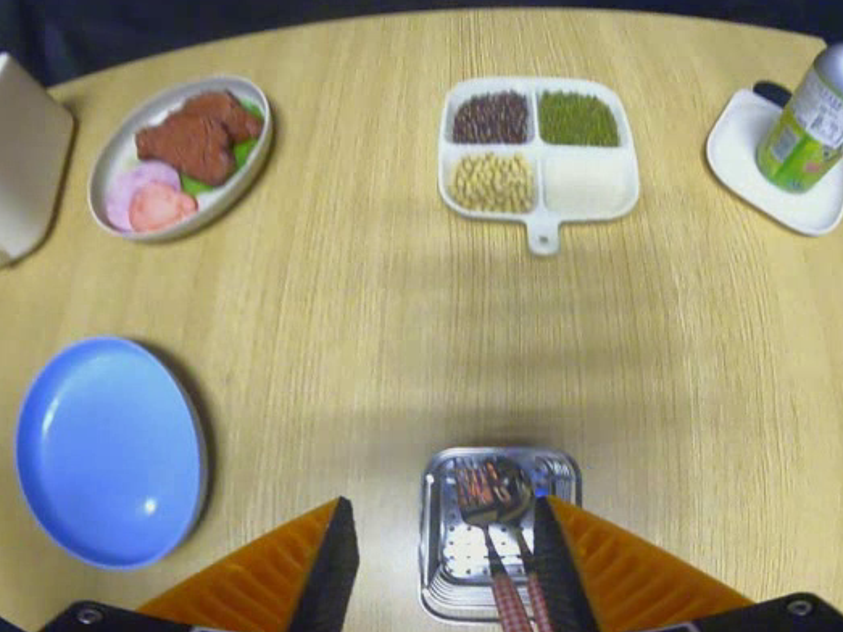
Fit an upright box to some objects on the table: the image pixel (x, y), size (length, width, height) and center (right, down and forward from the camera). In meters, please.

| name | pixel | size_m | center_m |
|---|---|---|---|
| blue plate | [112, 457] | [0.213, 0.197, 0.029] | [-0.259, 0.135, 0.354] |

